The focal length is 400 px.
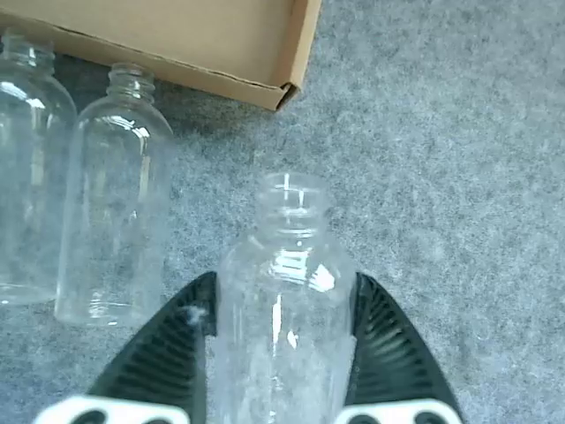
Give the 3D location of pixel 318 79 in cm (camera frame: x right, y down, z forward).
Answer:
(1.3, -7.1, 21.3)

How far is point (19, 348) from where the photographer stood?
0.598 ft

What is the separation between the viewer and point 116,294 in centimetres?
19.1

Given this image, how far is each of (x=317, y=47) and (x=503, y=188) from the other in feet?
0.446

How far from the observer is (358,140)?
0.217 meters

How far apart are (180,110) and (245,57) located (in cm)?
4.3

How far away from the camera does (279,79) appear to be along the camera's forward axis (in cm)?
18.6

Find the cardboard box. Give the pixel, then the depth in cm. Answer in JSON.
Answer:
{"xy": [298, 49], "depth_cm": 16.8}

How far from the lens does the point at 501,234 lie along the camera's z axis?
0.772ft

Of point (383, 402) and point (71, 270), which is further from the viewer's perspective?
point (71, 270)

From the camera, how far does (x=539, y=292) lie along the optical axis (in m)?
0.239

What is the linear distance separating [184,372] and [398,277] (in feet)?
0.510

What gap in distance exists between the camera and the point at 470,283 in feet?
0.756

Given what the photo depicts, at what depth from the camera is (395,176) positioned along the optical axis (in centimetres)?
22.2

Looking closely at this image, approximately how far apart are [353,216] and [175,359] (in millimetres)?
142

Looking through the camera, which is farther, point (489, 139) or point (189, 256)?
point (489, 139)

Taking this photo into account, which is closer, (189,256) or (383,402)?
(383,402)

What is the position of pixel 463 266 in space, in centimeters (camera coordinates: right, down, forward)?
(9.8, 3.1, 23.0)
